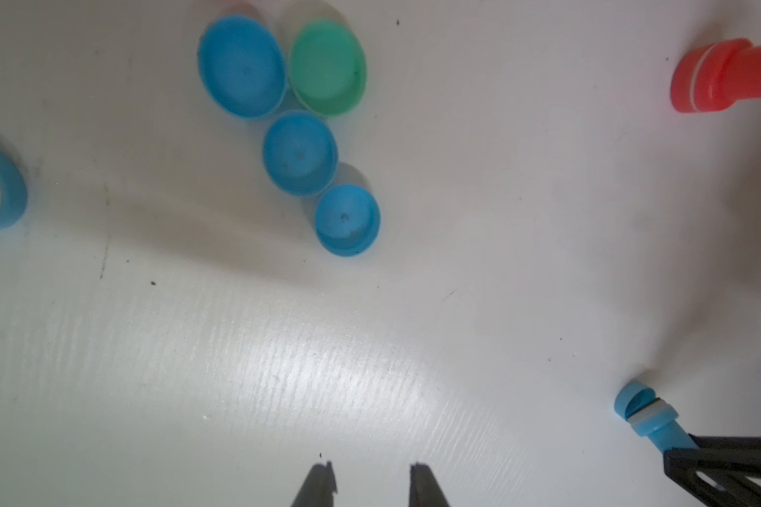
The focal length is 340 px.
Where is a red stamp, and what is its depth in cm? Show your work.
Pixel: (745, 71)
Endpoints: (738, 38), (751, 99)
Size in the image = √((751 − 738)² + (99 − 38)²) = 62 px
Real size ≈ 2.5 cm
Depth = focal length × real size / size in the image = 340 × 2.5 / 62 = 13.7 cm
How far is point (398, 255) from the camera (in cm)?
14.6
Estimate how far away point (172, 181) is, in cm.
11.4
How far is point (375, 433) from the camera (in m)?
0.175
